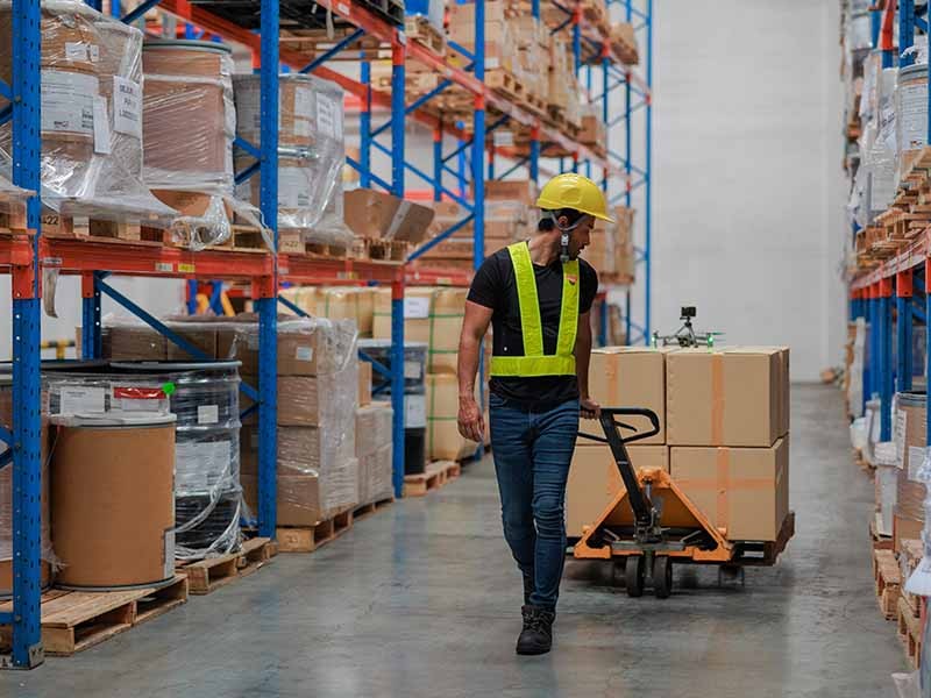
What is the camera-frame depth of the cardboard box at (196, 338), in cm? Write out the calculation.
Edges: (166, 344), (216, 344)
Real size parallel to the image plane ≈ 28.6 cm
Size in pixels = 216 - 166 = 50 px
Focal length ≈ 1430 px
Distance = focal length × real size / size in pixels = 1430 × 28.6 / 50 = 818.0 cm
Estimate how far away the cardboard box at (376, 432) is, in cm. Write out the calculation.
Edges: (372, 401), (372, 454)
Real size parallel to the image plane ≈ 35.1 cm
Size in pixels = 454 - 401 = 53 px
Distance = focal length × real size / size in pixels = 1430 × 35.1 / 53 = 947.0 cm
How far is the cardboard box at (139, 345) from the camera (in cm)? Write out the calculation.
Edges: (105, 344), (167, 344)
Real size parallel to the image plane ≈ 35.6 cm
Size in pixels = 167 - 105 = 62 px
Distance = focal length × real size / size in pixels = 1430 × 35.6 / 62 = 821.1 cm
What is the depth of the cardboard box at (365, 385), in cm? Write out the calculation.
Edges: (364, 361), (364, 405)
Real size parallel to the image plane ≈ 29.7 cm
Size in pixels = 405 - 361 = 44 px
Distance = focal length × real size / size in pixels = 1430 × 29.7 / 44 = 965.2 cm
